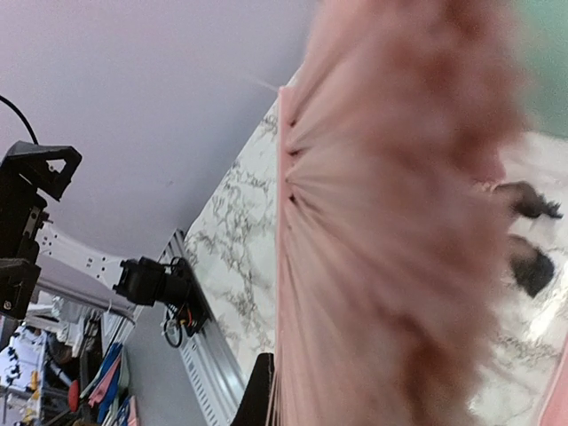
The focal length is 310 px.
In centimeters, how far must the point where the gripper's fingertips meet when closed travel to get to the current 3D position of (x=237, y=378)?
37.9

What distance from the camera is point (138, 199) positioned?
0.682 m

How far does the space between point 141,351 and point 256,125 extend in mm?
643

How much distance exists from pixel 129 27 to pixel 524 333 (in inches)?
31.28

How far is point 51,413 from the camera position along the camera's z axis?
2.020 m

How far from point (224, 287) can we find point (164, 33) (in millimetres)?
542

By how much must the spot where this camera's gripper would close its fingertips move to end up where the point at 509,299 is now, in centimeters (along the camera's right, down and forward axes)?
(20.9, 2.8, 11.9)

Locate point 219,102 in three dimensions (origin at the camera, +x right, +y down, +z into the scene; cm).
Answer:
(-13.4, -25.5, 68.3)

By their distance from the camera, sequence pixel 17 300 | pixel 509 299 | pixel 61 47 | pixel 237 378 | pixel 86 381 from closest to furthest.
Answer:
pixel 17 300 < pixel 509 299 < pixel 237 378 < pixel 61 47 < pixel 86 381

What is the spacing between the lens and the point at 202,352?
19.42 inches

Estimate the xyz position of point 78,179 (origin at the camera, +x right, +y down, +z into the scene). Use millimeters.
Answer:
(-454, -71, 599)

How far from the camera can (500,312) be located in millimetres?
216

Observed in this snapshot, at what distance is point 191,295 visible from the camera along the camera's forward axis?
1.870 feet

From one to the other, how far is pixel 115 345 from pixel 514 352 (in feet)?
2.991

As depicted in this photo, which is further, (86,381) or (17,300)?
(86,381)

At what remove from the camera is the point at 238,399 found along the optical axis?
390 millimetres

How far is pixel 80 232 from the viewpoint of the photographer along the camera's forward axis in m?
0.646

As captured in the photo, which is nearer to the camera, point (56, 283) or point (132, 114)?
point (132, 114)

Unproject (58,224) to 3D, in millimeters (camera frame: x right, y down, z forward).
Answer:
(-528, 34, 611)

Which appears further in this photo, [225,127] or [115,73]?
[225,127]

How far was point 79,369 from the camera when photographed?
8.633ft

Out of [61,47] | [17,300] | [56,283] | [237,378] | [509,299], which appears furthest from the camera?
[56,283]

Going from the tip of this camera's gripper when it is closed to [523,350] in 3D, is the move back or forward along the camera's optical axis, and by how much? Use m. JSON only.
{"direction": "forward", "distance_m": 0.091}

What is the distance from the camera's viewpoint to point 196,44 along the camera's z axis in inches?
23.72

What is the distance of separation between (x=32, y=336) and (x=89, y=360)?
777mm

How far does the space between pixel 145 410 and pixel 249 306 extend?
1.333 ft

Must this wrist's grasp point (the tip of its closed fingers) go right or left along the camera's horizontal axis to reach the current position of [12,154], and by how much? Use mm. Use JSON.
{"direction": "left", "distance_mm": 222}
